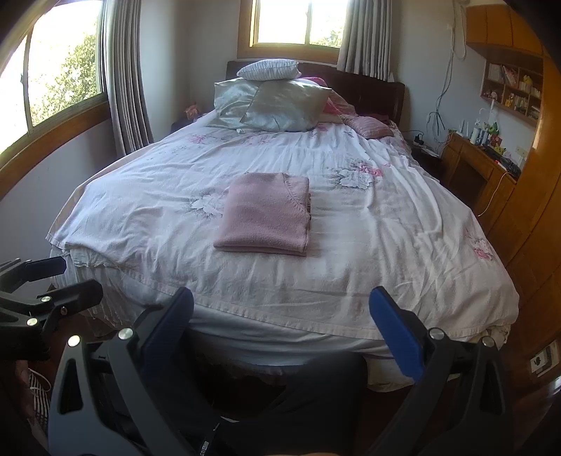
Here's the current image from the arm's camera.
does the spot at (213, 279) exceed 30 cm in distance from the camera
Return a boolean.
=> True
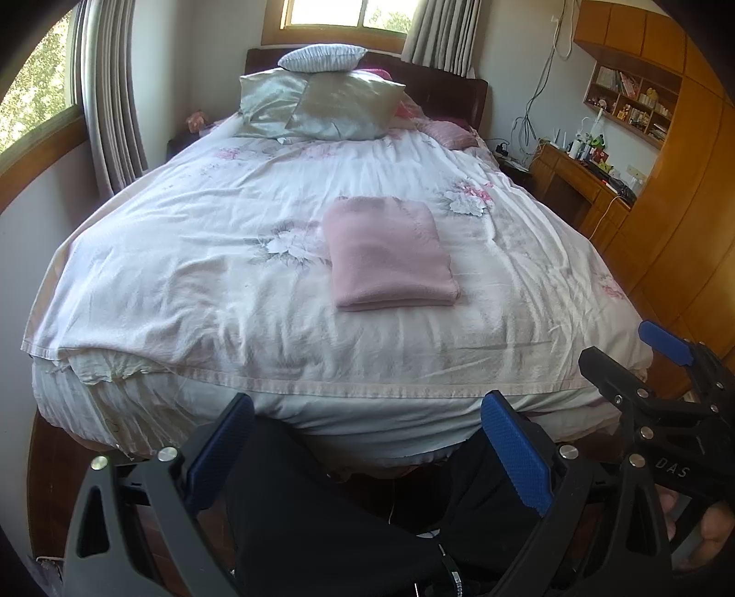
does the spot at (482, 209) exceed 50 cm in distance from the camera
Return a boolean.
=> True
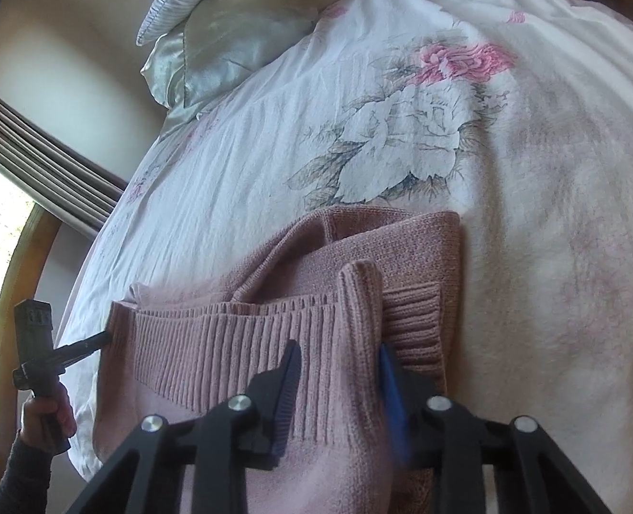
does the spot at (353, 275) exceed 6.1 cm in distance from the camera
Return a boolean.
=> True
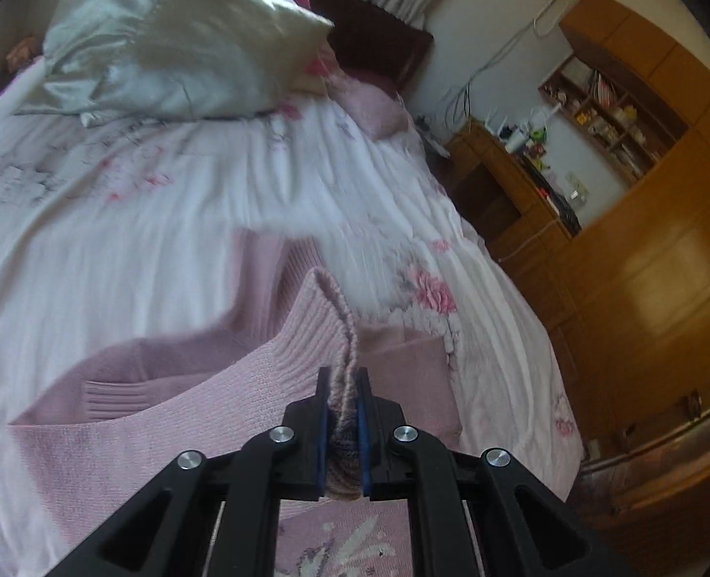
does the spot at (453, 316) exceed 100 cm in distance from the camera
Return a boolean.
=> False
